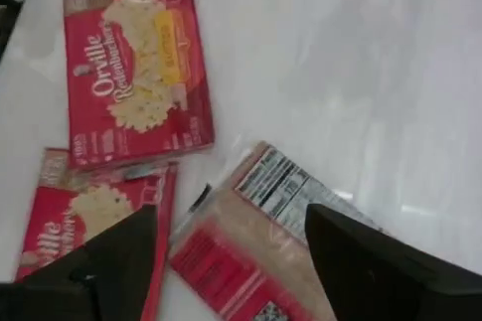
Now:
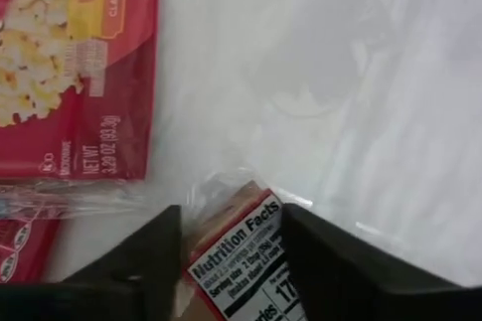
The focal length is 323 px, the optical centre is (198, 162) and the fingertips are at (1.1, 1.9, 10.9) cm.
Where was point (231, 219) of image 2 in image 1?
[254, 162]
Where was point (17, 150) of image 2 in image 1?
[151, 142]
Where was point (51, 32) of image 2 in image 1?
[156, 84]
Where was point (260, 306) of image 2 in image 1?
[277, 199]
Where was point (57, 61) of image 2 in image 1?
[162, 97]
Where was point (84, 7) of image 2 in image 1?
[170, 69]
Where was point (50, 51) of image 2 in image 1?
[157, 92]
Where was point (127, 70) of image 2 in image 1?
[196, 94]
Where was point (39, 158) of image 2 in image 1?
[162, 143]
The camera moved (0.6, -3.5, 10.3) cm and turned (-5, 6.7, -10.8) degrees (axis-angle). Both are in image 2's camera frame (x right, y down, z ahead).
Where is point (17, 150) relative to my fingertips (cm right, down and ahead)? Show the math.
In image 1: (151, 142)
Lens distortion: small
With the camera's turn undone = (151, 142) rotated by (5, -6.7, 10.8) degrees = (119, 100)
Disparity in x = 119 - 17 = 102 px
Pixels from centre = 119 - 198 = -79 px
Depth = (focal length · move right - pixels from centre · move ahead) / disparity = (323 · 0.6 - (-79) · 10.3) / 102 = (193.8 - (-813.7)) / 102 = 1007.5 / 102 = 9.9 cm
Right of the camera = (x - centre x) · depth / focal length = (17 - 198) · 9.9 / 323 = -5.5 cm
Down from the camera = (y - centre y) · depth / focal length = (150 - 162) · 9.9 / 323 = -0.4 cm
From the fingertips = (right, down, depth) - fingertips = (-5.5, -0.4, 9.9) - (1.1, 1.9, 10.9) = (-6.6, -2.3, -1.0) cm
Would the fingertips close on that exact spot? no
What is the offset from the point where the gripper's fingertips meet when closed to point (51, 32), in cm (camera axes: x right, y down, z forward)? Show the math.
In image 1: (156, 84)
Lens distortion: small
With the camera's turn undone = (156, 84) rotated by (5, -6.7, 10.8) degrees = (134, 41)
Disparity in x = 134 - 51 = 83 px
Pixels from centre = 134 - 198 = -64 px
Depth = (focal length · move right - pixels from centre · move ahead) / disparity = (323 · 0.6 - (-64) · 10.3) / 83 = (193.8 - (-659.2)) / 83 = 853 / 83 = 10.3 cm
Right of the camera = (x - centre x) · depth / focal length = (51 - 198) · 10.3 / 323 = -4.7 cm
Down from the camera = (y - centre y) · depth / focal length = (32 - 162) · 10.3 / 323 = -4.1 cm
From the fingertips = (right, down, depth) - fingertips = (-4.7, -4.1, 10.3) - (1.1, 1.9, 10.9) = (-5.8, -6.0, -0.6) cm
Would the fingertips close on that exact spot? no
